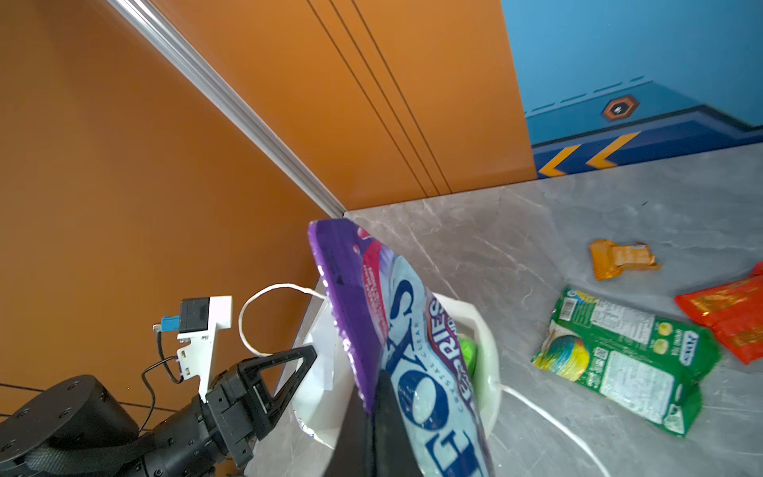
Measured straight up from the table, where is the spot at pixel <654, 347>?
approximately 0.9 inches
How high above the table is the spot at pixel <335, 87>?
approximately 13.7 inches
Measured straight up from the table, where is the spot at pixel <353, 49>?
approximately 15.3 inches
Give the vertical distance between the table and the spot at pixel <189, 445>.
approximately 14.2 inches
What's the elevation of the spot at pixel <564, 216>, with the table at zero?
approximately 0.0 inches
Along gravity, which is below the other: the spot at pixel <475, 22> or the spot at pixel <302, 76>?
the spot at pixel <475, 22>
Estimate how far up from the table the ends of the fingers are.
approximately 16.9 inches
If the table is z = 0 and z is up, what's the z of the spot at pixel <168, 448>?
approximately 14.6 inches
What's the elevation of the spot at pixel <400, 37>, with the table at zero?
approximately 14.4 inches
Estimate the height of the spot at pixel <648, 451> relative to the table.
approximately 0.0 inches
